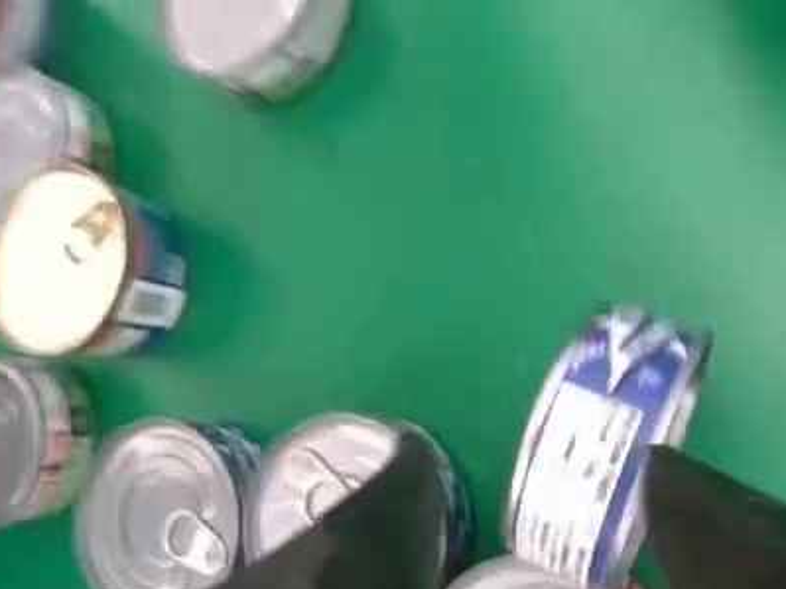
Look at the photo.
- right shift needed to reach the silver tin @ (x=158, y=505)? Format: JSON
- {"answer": false}
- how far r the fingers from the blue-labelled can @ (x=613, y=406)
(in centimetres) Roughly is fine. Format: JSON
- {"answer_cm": 5}
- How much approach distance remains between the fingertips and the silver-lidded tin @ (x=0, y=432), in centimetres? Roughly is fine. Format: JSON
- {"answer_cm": 16}
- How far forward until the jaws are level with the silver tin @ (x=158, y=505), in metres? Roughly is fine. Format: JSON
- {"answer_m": 0.12}
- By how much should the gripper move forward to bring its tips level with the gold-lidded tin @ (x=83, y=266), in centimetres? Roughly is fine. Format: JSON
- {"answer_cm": 17}
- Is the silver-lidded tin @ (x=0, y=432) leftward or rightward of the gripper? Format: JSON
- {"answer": "left"}
